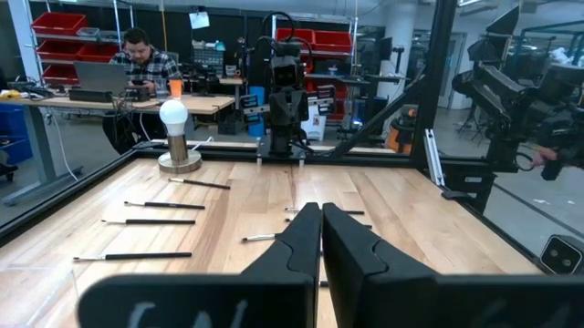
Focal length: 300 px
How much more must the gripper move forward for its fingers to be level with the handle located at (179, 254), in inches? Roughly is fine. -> Roughly 9 in ahead of the tips.
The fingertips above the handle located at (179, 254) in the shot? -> Yes.
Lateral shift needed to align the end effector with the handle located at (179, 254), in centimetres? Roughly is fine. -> 16 cm to the left or so.
